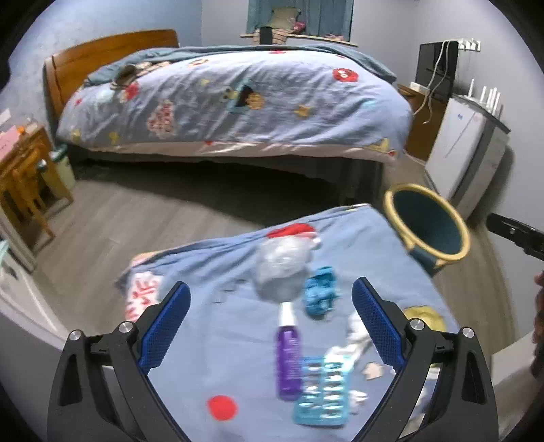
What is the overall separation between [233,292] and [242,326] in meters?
0.055

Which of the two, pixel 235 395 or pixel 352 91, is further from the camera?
pixel 352 91

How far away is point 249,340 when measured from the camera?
0.823 ft

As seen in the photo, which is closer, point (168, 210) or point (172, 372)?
point (172, 372)

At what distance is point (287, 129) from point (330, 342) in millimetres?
519

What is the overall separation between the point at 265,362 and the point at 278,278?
0.129m

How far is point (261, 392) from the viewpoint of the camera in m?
0.198

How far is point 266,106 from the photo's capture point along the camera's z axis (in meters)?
0.543

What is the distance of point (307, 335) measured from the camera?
10.25 inches

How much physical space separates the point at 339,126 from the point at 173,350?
572mm

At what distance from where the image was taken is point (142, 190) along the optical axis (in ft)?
2.722

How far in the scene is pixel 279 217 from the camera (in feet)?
2.440

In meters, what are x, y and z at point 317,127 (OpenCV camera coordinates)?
(0.120, -0.256, 0.500)

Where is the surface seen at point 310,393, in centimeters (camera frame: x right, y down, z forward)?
(4.8, 20.9, 19.4)

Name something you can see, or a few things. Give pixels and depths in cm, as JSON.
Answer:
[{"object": "blue cartoon cloth", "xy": [221, 367], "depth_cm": 21.8}]

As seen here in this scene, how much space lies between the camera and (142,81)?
0.616 m

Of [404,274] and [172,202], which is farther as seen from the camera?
[172,202]

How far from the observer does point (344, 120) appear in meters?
0.462
